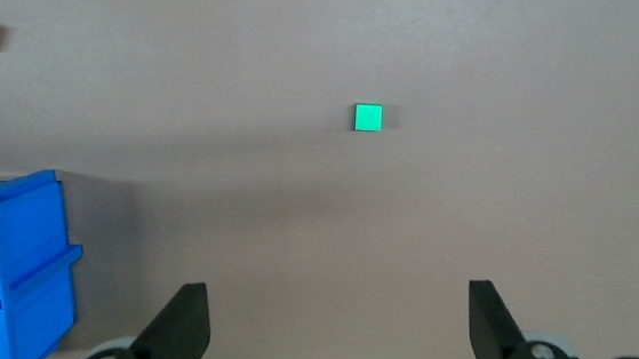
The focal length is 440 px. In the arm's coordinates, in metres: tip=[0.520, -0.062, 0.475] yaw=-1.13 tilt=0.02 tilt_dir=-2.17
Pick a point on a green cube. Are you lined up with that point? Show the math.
Green cube: pixel (368, 118)
Going straight down, the gripper lands at: (354, 128)
Gap right in the picture ≈ 0.019 m
Gap up in the picture ≈ 0.013 m
Picture right, in the arm's axes = (cos(yaw), sin(yaw)) = (cos(-1.13), sin(-1.13)) = (0.427, -0.904)
Picture up, in the arm's axes = (-sin(yaw), cos(yaw)) = (0.904, 0.427)
Move = gap right · picture right + gap up · picture up = 0.019 · (0.427, -0.904) + 0.013 · (0.904, 0.427) = (0.020, -0.012) m
Goal = tip + move = (0.520, -0.062) + (0.020, -0.012) = (0.540, -0.074) m
Distance to move = √(0.020² + (-0.012)²) = 0.023 m
Lined up (within 0.02 m)? 0.023 ≥ 0.02, so no
